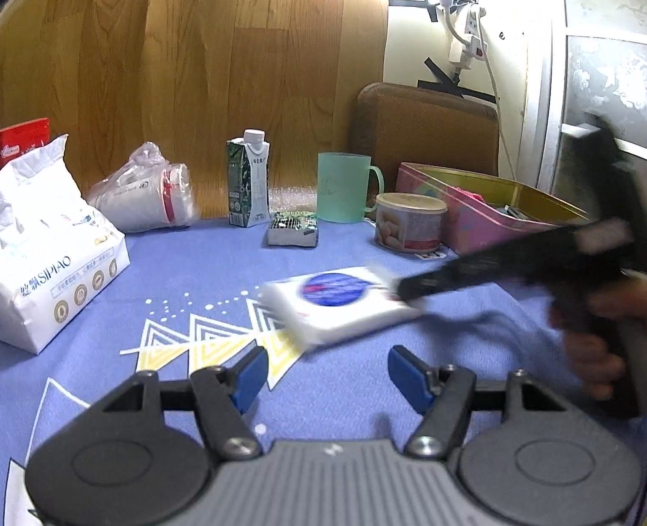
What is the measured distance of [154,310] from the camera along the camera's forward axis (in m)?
0.219

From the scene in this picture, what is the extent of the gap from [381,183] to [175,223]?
29.2cm

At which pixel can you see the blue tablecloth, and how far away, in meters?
(346, 394), 0.162 meters

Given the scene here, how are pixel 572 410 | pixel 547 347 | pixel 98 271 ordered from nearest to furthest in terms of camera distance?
pixel 572 410
pixel 547 347
pixel 98 271

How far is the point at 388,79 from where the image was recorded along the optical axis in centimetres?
49.6

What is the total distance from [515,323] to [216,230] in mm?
356

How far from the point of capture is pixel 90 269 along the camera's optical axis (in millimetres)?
211

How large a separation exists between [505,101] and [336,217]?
1.750 feet

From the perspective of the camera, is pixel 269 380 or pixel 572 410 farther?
pixel 269 380

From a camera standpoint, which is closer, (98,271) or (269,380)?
(269,380)

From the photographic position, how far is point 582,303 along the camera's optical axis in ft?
0.392

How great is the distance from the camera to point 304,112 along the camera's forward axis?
1.581ft

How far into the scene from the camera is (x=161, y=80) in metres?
0.384

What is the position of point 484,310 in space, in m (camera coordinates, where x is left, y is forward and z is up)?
(-0.137, 0.241, -0.040)

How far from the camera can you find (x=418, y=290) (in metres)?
0.174

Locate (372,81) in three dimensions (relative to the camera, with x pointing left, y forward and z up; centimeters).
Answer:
(-8.3, 48.6, 32.3)

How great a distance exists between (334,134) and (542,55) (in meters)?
0.591

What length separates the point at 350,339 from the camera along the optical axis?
20.7 centimetres
